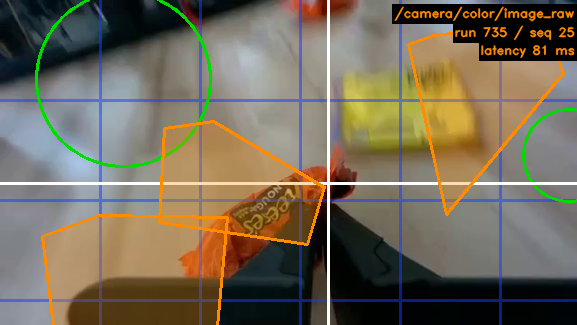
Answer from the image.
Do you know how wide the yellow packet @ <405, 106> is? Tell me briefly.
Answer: The yellow packet @ <405, 106>: about 3.0 in.
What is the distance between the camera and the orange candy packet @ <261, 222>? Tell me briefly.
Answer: Depth: 4.2 in.
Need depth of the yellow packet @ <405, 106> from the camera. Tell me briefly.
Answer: Maybe 6.6 in.
